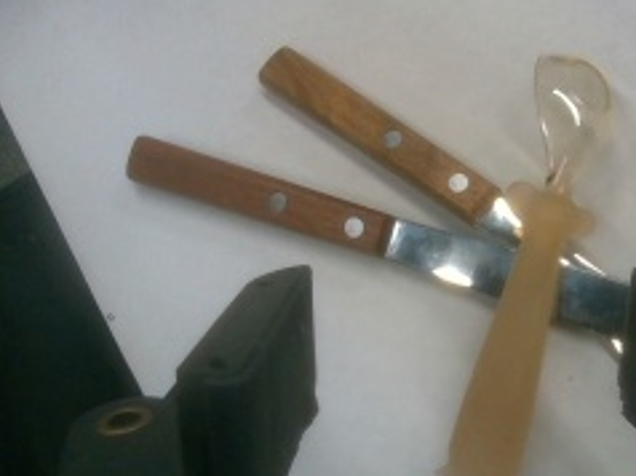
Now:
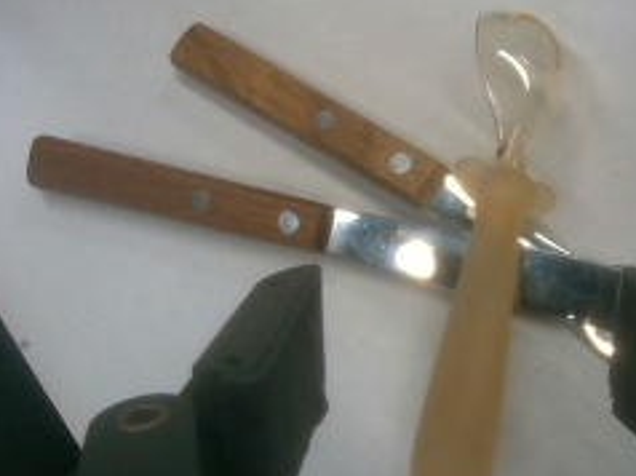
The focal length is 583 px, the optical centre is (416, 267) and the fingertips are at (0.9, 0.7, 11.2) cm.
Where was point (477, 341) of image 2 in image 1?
[516, 345]
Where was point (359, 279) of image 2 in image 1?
[412, 284]
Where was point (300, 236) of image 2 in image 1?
[363, 241]
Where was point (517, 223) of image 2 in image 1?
[559, 244]
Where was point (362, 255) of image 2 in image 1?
[417, 262]
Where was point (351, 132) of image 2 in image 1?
[415, 152]
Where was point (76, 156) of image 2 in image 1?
[171, 156]
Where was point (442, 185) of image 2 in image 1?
[493, 205]
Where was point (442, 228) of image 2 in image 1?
[490, 243]
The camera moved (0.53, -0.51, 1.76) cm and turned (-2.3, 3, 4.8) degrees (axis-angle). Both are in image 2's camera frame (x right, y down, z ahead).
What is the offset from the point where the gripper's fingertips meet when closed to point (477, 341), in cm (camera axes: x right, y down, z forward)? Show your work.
Match in image 1: (516, 345)
Lens distortion: small
Corrected for the turn = (516, 345) rotated by (2.3, -3, -4.8) degrees = (490, 314)
Parallax in y = 314 - 341 = -27 px
Pixels from centre = 314 - 267 = 47 px
Depth = (focal length * move down - pixels from centre * move ahead) / parallax = (583 * (-0.51) - 47 * 1.76) / (-27) = (-297.33 - 82.72) / (-27) = -380.05 / (-27) = 14.1 cm
Right of the camera = (x - centre x) * depth / focal length = (477 - 416) * 14.1 / 583 = 1.5 cm
Down from the camera = (y - centre y) * depth / focal length = (341 - 267) * 14.1 / 583 = 1.8 cm
Offset = (right, down, depth) - fingertips = (1.5, 1.8, 14.1) - (0.9, 0.7, 11.2) = (0.6, 1.1, 2.9) cm
Is that point where the fingertips would close? no
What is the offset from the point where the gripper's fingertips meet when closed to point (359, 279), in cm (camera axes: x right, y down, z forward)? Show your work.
Match in image 1: (412, 284)
Lens distortion: small
Corrected for the turn = (412, 284) rotated by (2.3, -3, -4.8) degrees = (382, 262)
Parallax in x = 382 - 359 = 23 px
Pixels from centre = 382 - 416 = -34 px
Depth = (focal length * move right - pixels from centre * move ahead) / parallax = (583 * 0.53 - (-34) * 1.76) / 23 = (308.99 - (-59.84)) / 23 = 368.83 / 23 = 16.0 cm
Right of the camera = (x - centre x) * depth / focal length = (359 - 416) * 16.0 / 583 = -1.6 cm
Down from the camera = (y - centre y) * depth / focal length = (279 - 267) * 16.0 / 583 = 0.3 cm
Offset = (right, down, depth) - fingertips = (-1.6, 0.3, 16.0) - (0.9, 0.7, 11.2) = (-2.5, -0.4, 4.8) cm
Is that point where the fingertips would close? no
